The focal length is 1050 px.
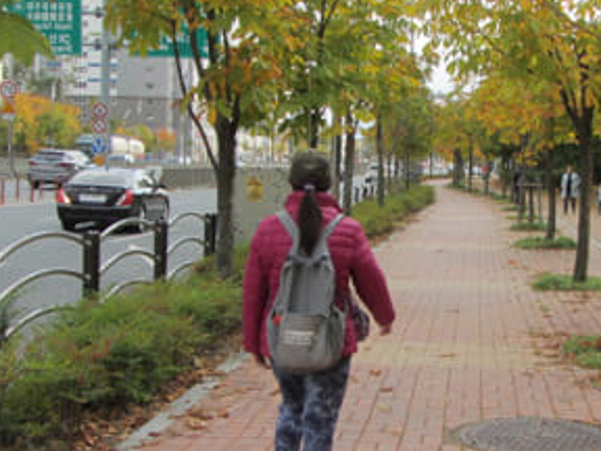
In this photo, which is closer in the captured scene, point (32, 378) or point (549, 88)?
point (32, 378)

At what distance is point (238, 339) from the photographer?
9.88 m

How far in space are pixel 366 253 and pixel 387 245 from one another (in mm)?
18650

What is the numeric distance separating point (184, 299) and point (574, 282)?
755cm

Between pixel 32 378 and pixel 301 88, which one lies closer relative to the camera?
pixel 32 378

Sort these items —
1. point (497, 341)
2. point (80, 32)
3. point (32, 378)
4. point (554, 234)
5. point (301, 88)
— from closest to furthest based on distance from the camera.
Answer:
point (32, 378) < point (497, 341) < point (301, 88) < point (80, 32) < point (554, 234)

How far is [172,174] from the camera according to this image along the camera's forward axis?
202ft

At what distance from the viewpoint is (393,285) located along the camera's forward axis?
600 inches

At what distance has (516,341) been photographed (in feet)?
33.5

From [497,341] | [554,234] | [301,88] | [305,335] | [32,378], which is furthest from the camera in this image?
[554,234]

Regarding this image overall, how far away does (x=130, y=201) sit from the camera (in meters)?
23.7

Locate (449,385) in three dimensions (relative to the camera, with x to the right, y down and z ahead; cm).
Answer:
(117, 125, 813)

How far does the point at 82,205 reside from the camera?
2378 cm

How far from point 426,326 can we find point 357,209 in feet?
53.1

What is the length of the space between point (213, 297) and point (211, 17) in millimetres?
2583

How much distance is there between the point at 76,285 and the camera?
11.0m

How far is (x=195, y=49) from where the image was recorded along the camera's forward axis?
10651 mm

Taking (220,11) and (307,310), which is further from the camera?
(220,11)

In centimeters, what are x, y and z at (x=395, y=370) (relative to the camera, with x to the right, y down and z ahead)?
(80, 122, 876)

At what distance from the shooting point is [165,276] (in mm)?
10828

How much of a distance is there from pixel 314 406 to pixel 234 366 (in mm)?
4294

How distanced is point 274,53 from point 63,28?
8.70 meters

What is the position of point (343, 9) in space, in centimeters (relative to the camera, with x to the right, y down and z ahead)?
(58, -286, 1411)
